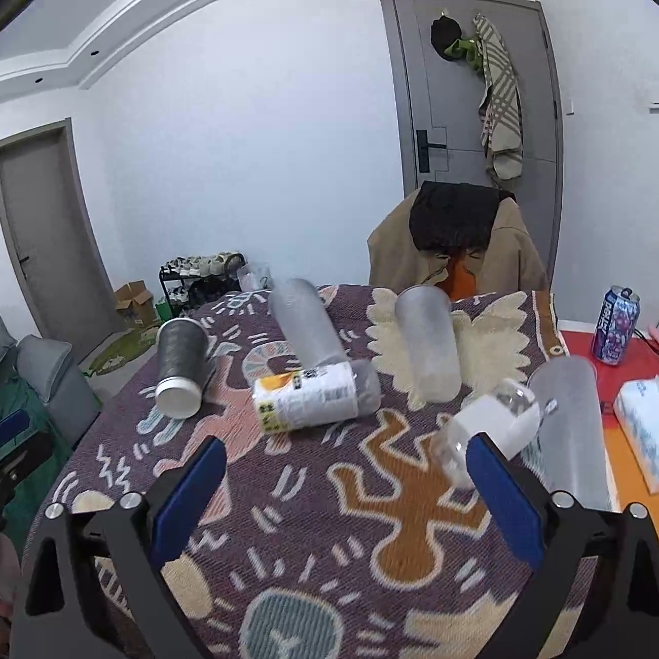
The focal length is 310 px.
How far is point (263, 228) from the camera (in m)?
1.776
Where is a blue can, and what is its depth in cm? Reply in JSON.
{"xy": [610, 349], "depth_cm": 33.9}
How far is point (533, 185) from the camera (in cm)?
126.3
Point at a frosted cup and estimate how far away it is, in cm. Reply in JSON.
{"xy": [421, 307], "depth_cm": 40.1}
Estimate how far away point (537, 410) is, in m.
0.245
